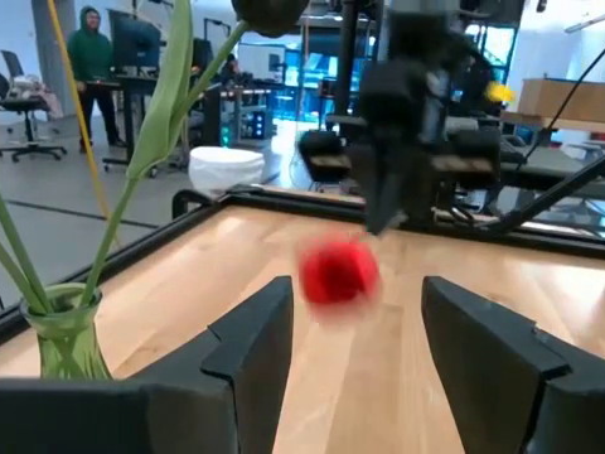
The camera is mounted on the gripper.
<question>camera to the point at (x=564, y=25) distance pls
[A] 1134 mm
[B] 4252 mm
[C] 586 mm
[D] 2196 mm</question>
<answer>[B]</answer>
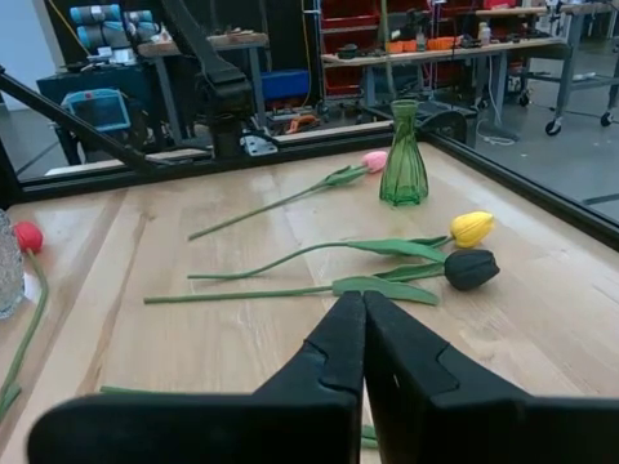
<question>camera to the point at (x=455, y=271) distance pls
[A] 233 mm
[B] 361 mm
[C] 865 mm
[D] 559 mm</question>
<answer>[B]</answer>
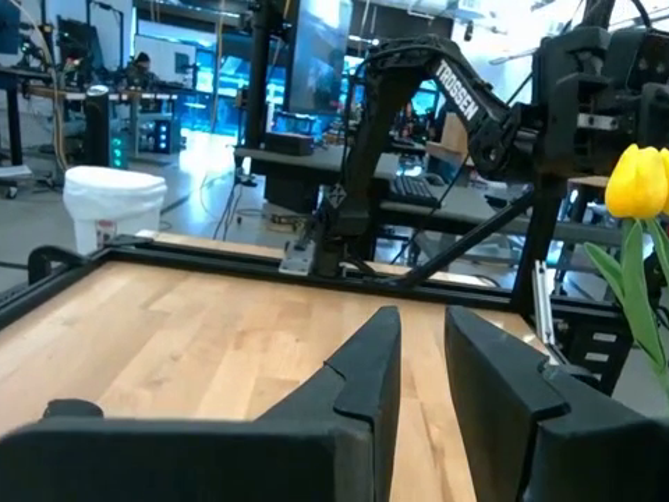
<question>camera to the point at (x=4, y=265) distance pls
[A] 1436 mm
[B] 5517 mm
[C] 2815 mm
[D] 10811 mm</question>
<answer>[C]</answer>
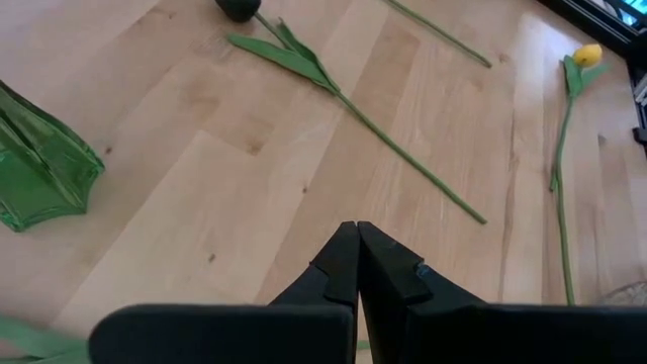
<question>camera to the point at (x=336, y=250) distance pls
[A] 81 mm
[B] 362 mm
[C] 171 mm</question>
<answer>[A]</answer>
